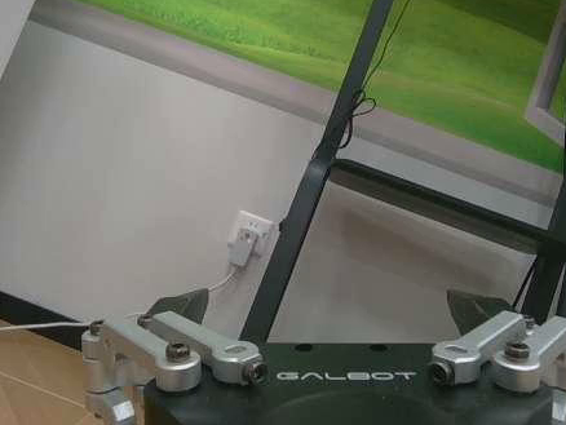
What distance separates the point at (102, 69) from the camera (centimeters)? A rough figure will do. 122
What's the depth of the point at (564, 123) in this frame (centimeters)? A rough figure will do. 116
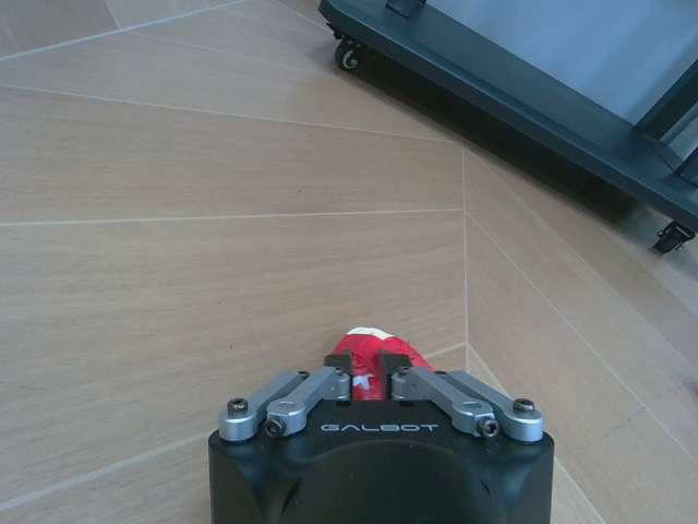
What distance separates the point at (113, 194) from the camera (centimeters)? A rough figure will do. 27
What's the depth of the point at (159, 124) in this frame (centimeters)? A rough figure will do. 34
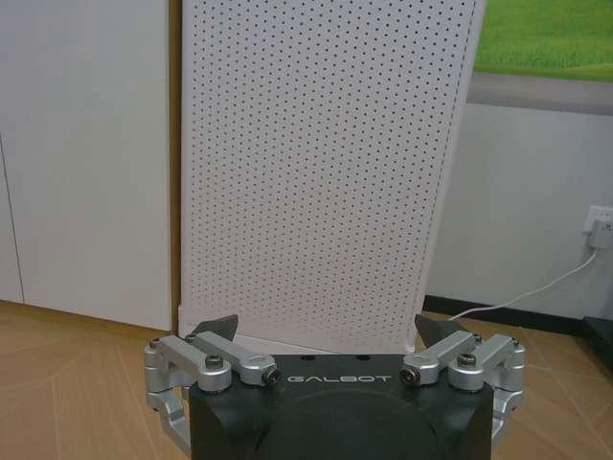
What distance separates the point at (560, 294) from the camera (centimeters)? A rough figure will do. 121
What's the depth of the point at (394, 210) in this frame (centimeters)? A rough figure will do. 74
